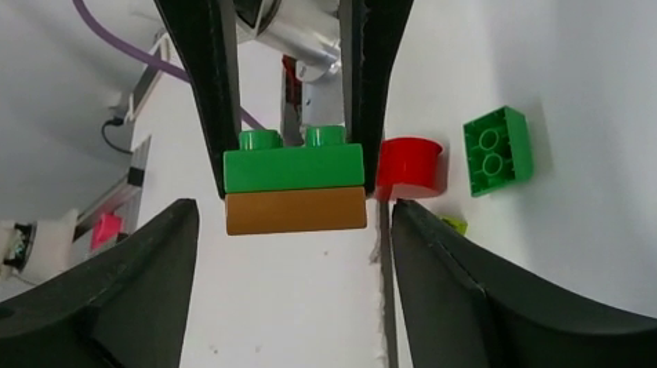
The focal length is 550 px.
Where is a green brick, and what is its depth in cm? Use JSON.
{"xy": [497, 137], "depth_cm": 31.6}
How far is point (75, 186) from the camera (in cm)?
163.7
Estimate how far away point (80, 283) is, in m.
0.09
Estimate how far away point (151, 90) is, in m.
0.97
